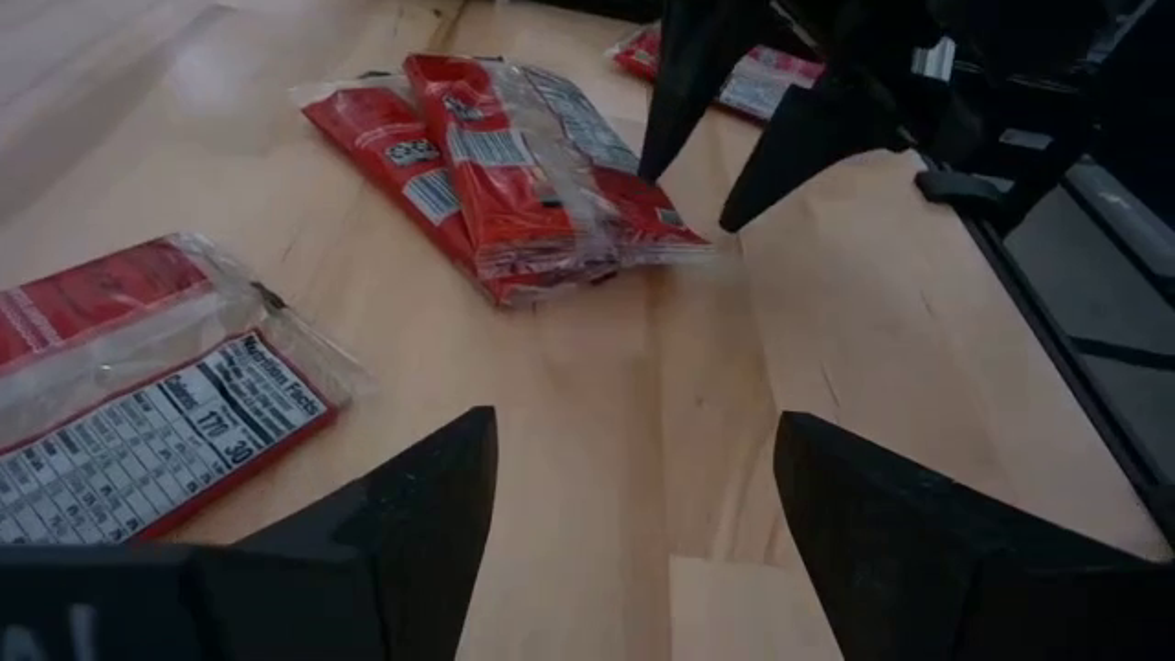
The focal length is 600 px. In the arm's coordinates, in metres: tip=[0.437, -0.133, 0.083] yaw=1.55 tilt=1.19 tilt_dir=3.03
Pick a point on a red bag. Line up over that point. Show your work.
Red bag: pixel (768, 70)
Going straight down, the gripper lands at: (567, 619)
Error right in the image ≈ 0.125 m
Error up in the image ≈ 0.372 m
Image right, in the arm's axes = (cos(yaw), sin(yaw)) = (cos(1.55), sin(1.55)) = (0.021, 1.000)
Image up, in the arm's axes = (-sin(yaw), cos(yaw)) = (-1.000, 0.021)
Move = error right × image right + error up × image up = 0.125 × (0.021, 1.000) + 0.372 × (-1.000, 0.021) = (-0.369, 0.133) m
New position = tip + move = (0.437, -0.133) + (-0.369, 0.133) = (0.068, 0.000) m
Distance to move = √((-0.369)² + 0.133²) = 0.392 m
Lined up before the move (within 0.02 m)? 0.392 ≥ 0.02, so no
